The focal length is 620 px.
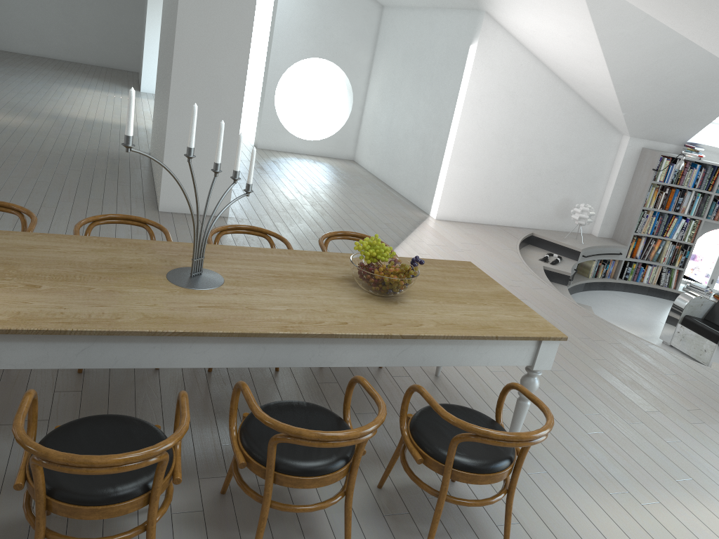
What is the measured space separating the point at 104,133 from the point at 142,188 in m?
2.86

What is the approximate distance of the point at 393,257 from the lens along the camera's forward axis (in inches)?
129

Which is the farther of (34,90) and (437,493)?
(34,90)

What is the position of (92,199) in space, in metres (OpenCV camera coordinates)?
(-2.68, -0.51, 6.25)

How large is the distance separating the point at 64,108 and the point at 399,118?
5704 mm

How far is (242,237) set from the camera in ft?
19.8

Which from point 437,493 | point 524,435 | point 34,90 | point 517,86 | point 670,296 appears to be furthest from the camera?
point 34,90

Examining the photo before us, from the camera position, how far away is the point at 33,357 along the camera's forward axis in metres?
2.30

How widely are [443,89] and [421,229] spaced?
78.5 inches

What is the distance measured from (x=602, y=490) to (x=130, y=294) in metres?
2.60

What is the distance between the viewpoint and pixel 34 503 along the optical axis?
2515mm

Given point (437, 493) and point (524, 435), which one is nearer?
point (524, 435)

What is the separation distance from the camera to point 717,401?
461 cm

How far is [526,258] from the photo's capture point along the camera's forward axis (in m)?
7.90

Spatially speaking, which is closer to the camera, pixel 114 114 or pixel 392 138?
pixel 392 138

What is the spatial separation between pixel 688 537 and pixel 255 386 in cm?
238

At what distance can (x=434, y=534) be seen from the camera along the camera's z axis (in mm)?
2537

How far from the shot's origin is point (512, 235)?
817 centimetres

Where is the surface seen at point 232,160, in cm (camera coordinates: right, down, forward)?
(-130, -93, 636)

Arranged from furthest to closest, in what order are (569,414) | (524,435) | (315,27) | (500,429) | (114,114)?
(114,114)
(315,27)
(569,414)
(500,429)
(524,435)

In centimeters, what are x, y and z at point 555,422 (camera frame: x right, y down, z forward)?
(122, 107, 389)

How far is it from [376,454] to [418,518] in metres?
0.46

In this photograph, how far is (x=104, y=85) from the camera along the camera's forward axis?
1389cm
